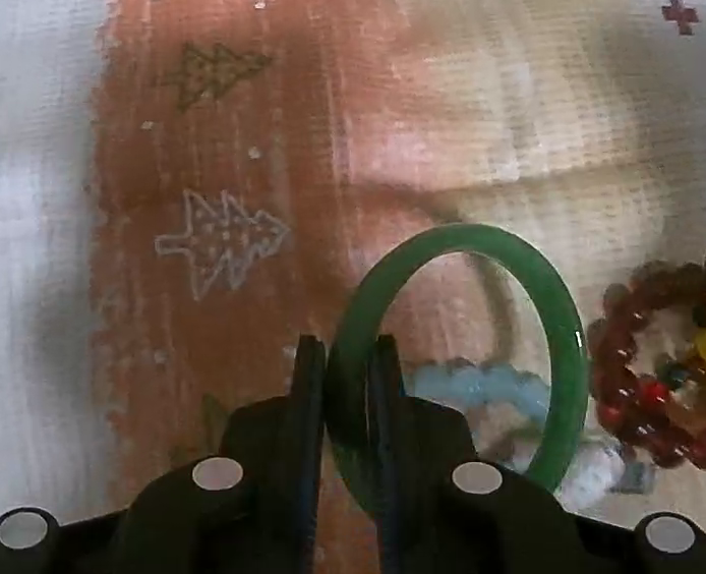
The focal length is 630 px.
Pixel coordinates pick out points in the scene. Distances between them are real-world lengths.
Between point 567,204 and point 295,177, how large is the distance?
89 mm

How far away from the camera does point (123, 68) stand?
8.11 inches

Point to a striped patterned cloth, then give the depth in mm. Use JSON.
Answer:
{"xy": [435, 22], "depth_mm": 214}

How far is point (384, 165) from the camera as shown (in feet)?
0.652

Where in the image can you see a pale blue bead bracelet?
[476, 384]

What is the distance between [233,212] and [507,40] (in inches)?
4.59

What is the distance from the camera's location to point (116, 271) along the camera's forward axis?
186mm

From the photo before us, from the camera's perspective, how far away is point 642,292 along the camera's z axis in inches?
7.43

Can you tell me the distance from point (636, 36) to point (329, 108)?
0.124m

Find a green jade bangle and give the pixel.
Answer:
[568, 337]

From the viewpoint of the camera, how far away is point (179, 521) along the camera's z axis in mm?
72

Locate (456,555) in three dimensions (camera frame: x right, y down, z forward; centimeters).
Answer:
(1.3, 3.4, 7.3)

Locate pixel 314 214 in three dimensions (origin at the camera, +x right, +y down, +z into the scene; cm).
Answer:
(-1.2, -2.3, 19.5)

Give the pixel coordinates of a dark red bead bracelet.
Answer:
[620, 359]

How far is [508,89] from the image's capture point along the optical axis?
206 millimetres

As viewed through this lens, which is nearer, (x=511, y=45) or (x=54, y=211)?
(x=54, y=211)

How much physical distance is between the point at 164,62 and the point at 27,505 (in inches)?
6.25

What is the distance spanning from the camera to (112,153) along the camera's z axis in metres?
0.196

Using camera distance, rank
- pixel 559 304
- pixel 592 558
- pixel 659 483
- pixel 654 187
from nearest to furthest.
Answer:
pixel 592 558
pixel 559 304
pixel 659 483
pixel 654 187

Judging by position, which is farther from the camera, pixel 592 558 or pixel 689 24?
pixel 689 24

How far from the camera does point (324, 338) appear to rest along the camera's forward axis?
185mm
